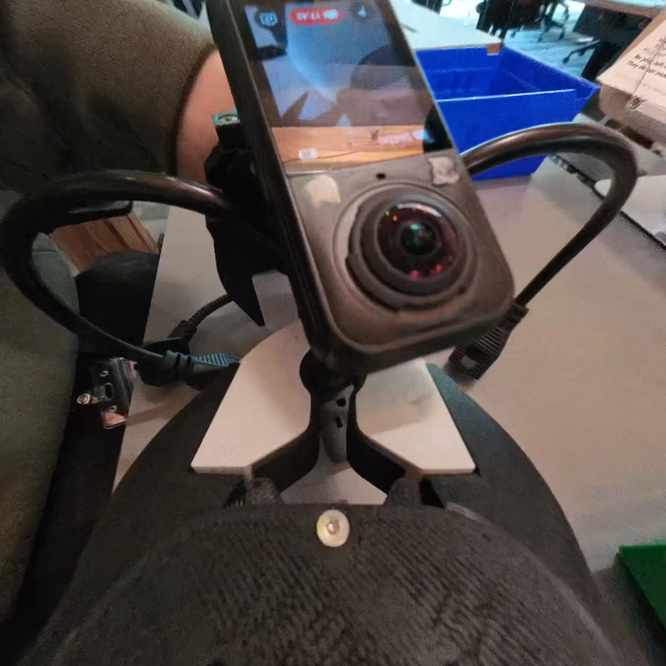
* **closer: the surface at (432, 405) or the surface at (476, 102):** the surface at (432, 405)
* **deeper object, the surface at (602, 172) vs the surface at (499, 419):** the surface at (602, 172)
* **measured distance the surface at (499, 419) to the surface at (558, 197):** 36.1 centimetres
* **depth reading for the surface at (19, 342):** 23.4 centimetres
